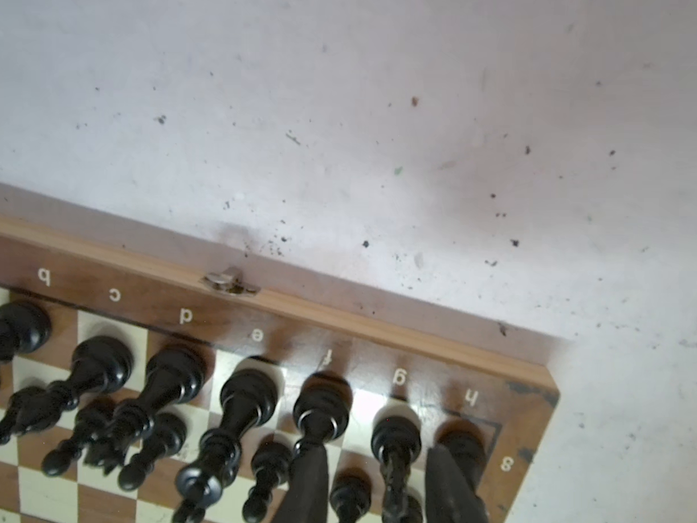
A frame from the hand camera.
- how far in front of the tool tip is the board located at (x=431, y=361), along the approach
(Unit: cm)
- Roughly 3.8 cm ahead of the tips.
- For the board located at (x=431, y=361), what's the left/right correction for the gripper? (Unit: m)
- About 0.020 m to the right, I think.
